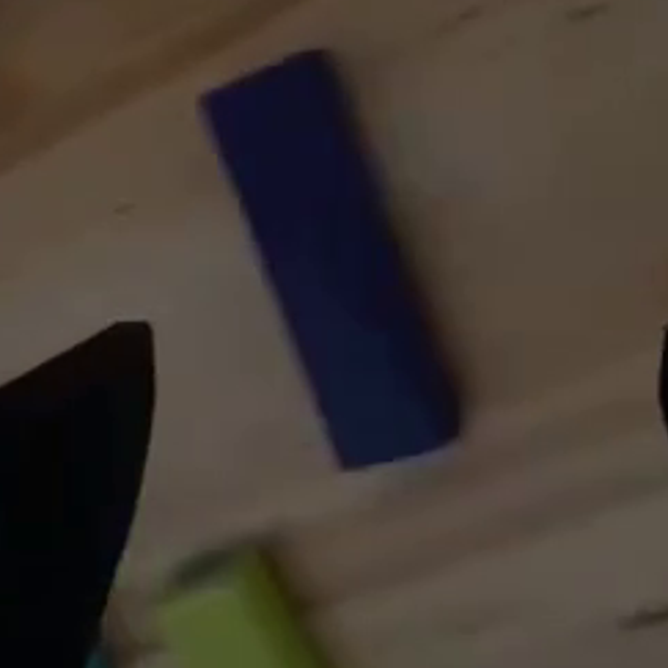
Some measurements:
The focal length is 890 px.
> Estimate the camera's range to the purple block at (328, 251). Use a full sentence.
Measured from the camera, the purple block at (328, 251) is 15.5 centimeters away.
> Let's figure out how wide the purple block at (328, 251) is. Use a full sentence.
A gripper closing on the purple block at (328, 251) needs an opening of about 2.4 centimeters.
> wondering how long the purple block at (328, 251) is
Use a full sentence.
At its longest, the purple block at (328, 251) measures roughly 7.3 centimeters.
